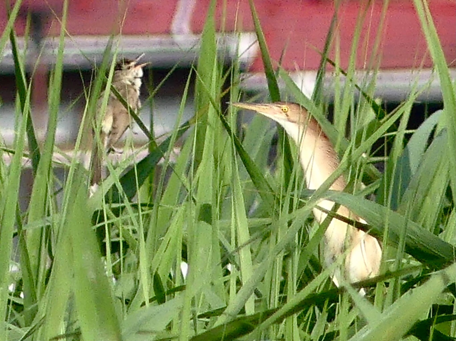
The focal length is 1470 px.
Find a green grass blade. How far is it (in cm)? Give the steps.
Position in the image: (22, 99)
Edge pixels: (12, 29), (35, 172)
Apparent size = √((35 − 12)² + (172 − 29)²) = 145 px
Real size ≈ 18.0 cm
Depth = focal length × real size ÷ apparent size = 1470 × 18.0 ÷ 145 = 182.5 cm
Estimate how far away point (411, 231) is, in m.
1.652
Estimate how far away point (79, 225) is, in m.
1.486
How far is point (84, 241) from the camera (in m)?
1.484
